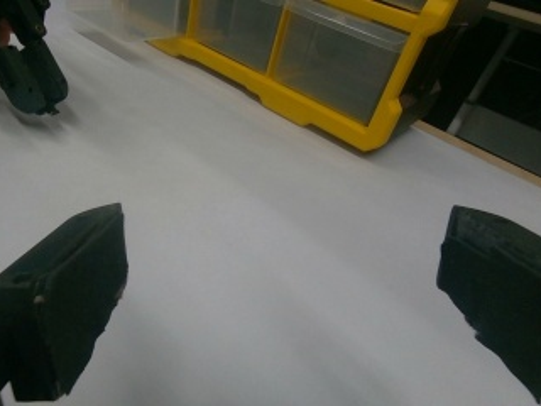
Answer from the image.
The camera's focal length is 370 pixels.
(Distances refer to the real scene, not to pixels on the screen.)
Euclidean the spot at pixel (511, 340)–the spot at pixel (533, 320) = 0.3 inches.
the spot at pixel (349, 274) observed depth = 8.5 inches.
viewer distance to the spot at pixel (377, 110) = 12.4 inches.
